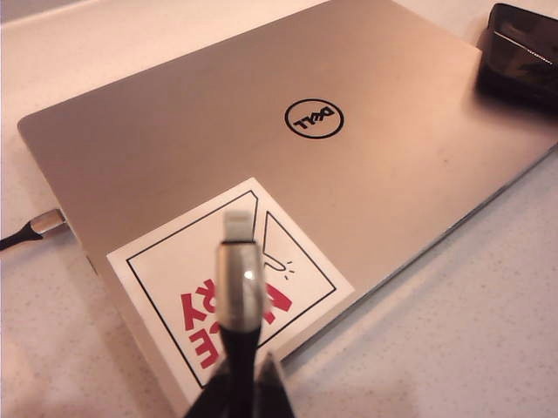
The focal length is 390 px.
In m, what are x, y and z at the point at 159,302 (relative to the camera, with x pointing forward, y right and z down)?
(0.188, -0.060, 0.044)

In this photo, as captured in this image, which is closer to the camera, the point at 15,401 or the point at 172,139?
the point at 15,401

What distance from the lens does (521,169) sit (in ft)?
0.81

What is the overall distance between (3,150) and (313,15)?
264 millimetres

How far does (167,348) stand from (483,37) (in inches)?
13.86

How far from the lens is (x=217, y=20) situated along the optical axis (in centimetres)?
37.6

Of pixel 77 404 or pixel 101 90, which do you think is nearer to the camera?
pixel 77 404

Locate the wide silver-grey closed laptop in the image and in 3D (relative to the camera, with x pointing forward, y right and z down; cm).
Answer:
[384, 183], at (23.7, 5.8, -1.6)

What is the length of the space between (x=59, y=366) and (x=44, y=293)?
1.68 inches

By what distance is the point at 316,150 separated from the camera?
0.824 ft

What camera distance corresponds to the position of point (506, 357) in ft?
0.64

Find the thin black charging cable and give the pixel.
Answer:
[240,297]

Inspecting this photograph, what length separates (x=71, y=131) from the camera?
0.25 meters

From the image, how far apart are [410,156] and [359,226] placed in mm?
66

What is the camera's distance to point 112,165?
9.33 inches

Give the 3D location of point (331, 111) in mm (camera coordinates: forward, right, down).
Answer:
(273, 31, -68)

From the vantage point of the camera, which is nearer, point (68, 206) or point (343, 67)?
point (68, 206)

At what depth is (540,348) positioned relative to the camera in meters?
0.20

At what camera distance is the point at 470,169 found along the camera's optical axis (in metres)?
0.25
